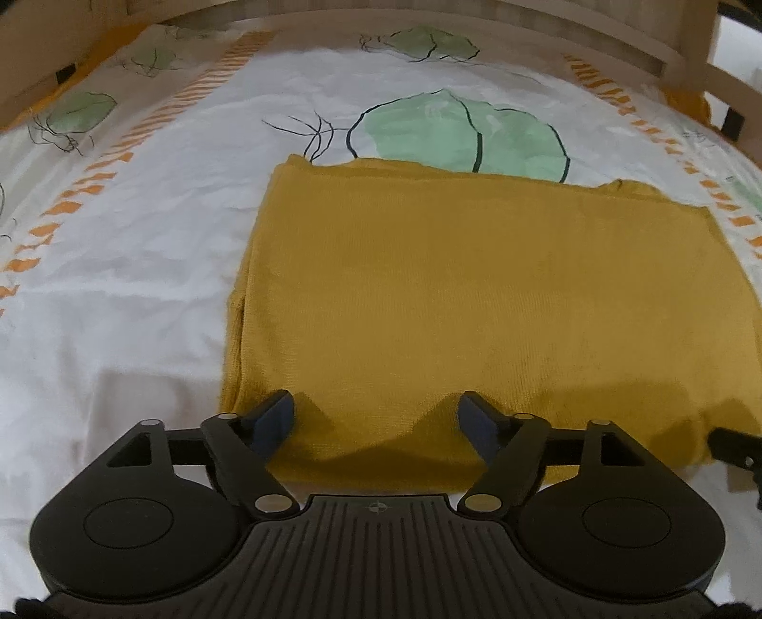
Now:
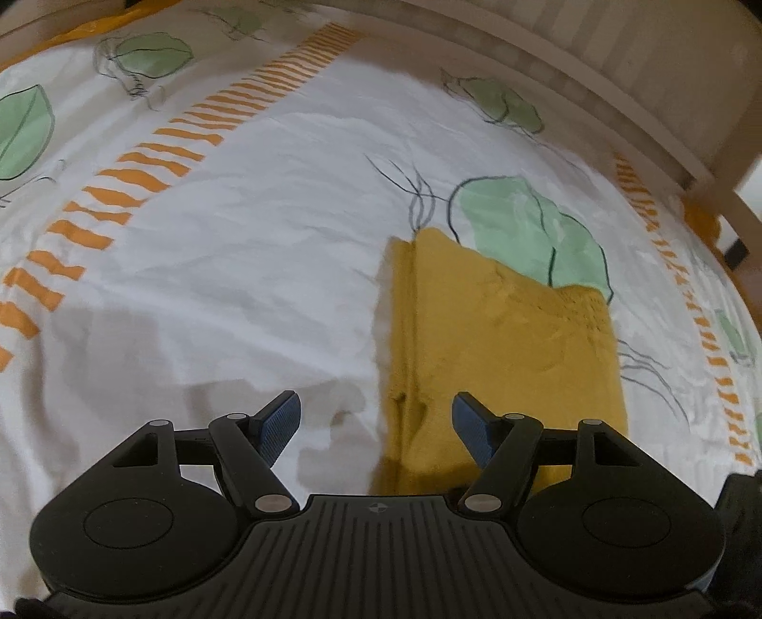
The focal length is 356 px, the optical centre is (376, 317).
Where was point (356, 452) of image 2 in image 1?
[189, 370]
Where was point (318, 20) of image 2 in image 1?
[235, 34]
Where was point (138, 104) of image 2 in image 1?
[72, 156]
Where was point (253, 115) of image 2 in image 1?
[162, 127]
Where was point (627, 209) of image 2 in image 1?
[591, 100]
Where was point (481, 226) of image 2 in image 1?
[387, 137]
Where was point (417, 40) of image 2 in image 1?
[334, 19]
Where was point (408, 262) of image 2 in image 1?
[282, 183]
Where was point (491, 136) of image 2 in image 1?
[413, 69]
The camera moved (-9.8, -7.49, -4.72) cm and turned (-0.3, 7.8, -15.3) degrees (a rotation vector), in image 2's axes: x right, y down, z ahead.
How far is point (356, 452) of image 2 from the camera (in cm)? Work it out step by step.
In image 1: (189, 370)
Lens distortion: too large to triangulate
Estimated depth: about 18.1 cm
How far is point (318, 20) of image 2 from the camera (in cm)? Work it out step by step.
In image 1: (235, 34)
Lens distortion: too large to triangulate
Estimated depth: about 63.1 cm
